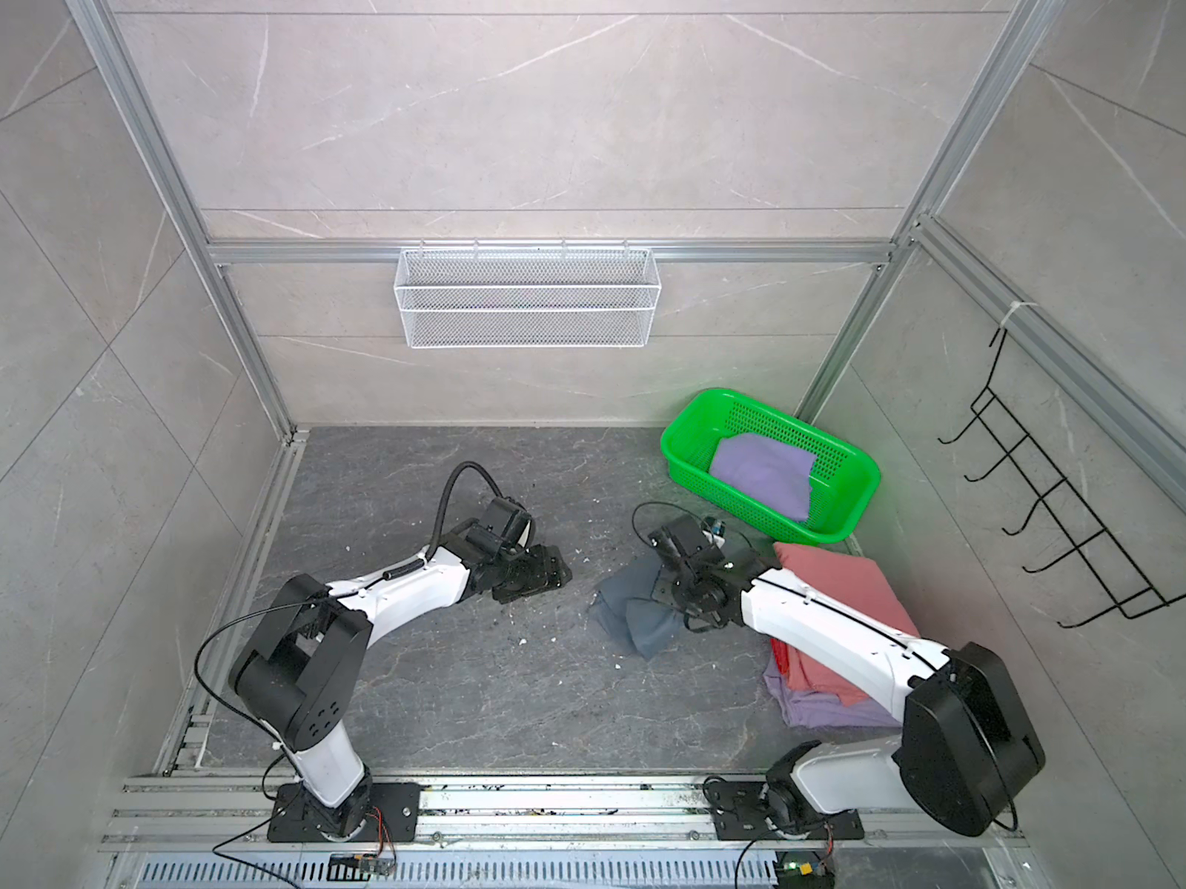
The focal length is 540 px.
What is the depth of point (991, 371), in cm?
76.1
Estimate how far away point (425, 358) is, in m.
1.131
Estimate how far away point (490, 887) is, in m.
0.703
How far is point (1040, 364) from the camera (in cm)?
67.8
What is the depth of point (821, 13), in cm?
70.3
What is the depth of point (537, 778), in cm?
79.3
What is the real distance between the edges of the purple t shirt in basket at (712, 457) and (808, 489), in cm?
19.4
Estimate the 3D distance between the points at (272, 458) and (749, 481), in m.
1.042
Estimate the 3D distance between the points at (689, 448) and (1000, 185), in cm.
62.6
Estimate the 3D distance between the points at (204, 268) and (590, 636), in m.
0.915
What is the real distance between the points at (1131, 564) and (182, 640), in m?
1.285
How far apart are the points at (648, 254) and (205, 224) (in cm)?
74.7
